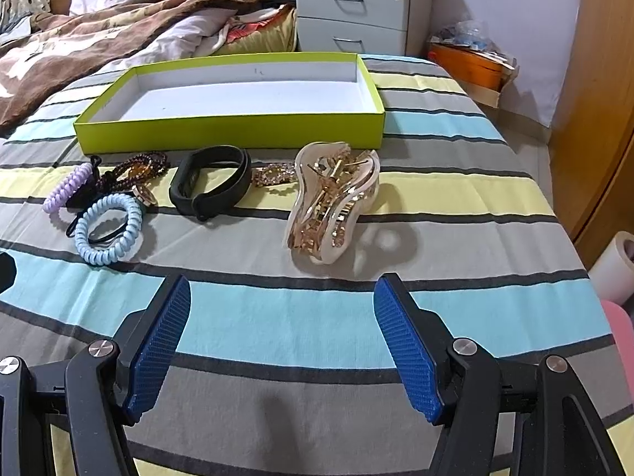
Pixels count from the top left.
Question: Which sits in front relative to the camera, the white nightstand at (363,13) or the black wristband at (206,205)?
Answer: Of the white nightstand at (363,13) and the black wristband at (206,205), the shallower in depth is the black wristband.

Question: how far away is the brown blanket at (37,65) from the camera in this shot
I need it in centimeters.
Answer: In this image, the depth of the brown blanket at (37,65) is roughly 70.9cm.

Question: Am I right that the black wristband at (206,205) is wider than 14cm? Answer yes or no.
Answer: No

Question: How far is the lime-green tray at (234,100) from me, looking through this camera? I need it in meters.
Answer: The range from the camera to the lime-green tray at (234,100) is 0.347m.

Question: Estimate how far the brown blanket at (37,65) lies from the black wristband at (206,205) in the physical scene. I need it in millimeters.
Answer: Measured in 3D, the distance from the black wristband at (206,205) to the brown blanket at (37,65) is 866mm.

